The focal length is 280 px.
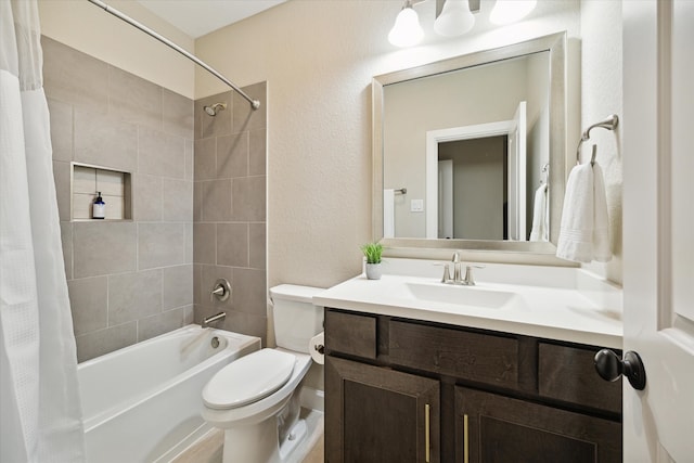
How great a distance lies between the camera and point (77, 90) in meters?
1.52

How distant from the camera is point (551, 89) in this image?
3.94 ft

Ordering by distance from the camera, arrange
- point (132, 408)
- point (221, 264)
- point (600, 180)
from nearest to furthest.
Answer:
point (600, 180) < point (132, 408) < point (221, 264)

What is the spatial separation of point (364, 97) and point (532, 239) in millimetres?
1097

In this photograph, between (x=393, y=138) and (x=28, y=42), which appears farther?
(x=393, y=138)

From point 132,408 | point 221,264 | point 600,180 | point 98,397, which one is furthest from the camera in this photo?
point 221,264

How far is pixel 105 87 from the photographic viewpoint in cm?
164

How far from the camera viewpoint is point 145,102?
183 cm

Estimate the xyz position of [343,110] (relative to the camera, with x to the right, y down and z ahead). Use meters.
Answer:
(-0.02, -0.69, 1.60)

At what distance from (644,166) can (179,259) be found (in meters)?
2.35

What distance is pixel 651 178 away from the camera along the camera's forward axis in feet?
1.49

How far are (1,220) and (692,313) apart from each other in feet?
4.96

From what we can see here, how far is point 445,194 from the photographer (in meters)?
1.39

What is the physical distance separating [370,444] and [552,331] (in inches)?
27.9

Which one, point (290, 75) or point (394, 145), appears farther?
point (290, 75)

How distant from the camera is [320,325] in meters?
1.54

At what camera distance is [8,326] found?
2.60ft

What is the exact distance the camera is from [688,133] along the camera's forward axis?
0.38 metres

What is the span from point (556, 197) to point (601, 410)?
2.68ft

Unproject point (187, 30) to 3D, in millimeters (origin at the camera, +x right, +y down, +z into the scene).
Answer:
(-1150, -1443, 2029)

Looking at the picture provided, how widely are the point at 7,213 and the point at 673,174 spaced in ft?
4.94

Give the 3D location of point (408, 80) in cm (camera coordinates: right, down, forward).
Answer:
(31, -77, 144)

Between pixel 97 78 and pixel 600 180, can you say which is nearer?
pixel 600 180
